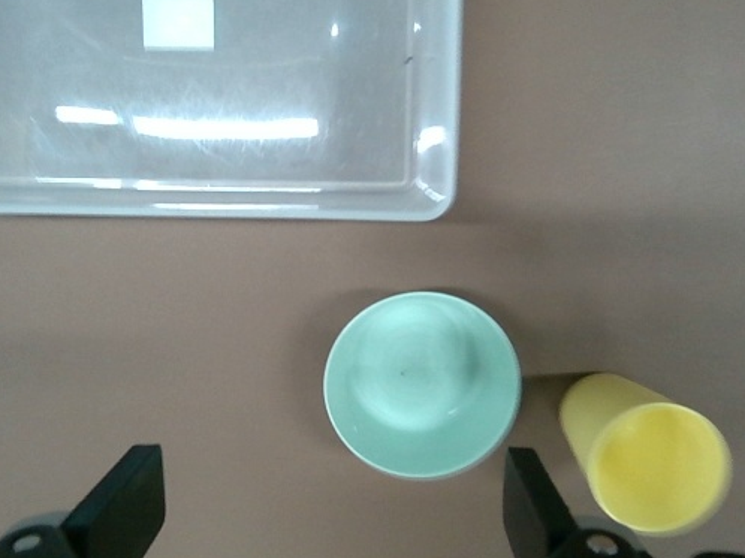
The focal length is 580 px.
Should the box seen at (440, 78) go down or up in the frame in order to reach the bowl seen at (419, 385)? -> down
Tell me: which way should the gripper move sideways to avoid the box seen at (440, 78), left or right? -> left
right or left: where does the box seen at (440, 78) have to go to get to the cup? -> right
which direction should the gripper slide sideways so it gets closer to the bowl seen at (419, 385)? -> right
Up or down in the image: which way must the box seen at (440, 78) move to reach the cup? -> down
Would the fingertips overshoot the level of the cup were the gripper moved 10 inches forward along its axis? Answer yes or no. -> yes
